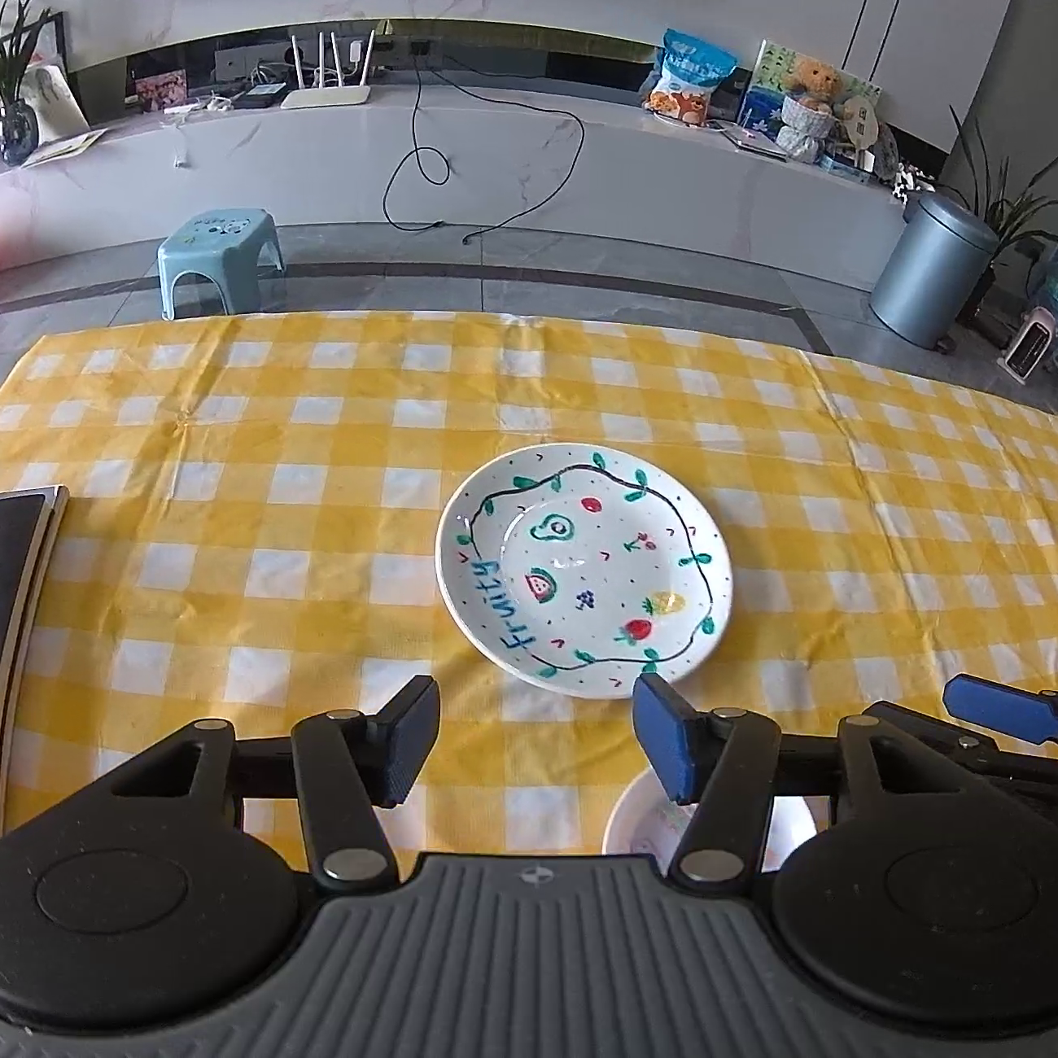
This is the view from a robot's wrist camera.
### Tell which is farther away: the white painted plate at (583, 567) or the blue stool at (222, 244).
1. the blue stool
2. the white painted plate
1

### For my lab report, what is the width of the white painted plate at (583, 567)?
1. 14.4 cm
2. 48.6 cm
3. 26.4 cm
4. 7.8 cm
1

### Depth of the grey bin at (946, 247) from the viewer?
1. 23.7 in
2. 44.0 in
2

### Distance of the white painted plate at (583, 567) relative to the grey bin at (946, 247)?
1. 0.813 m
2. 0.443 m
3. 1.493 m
3

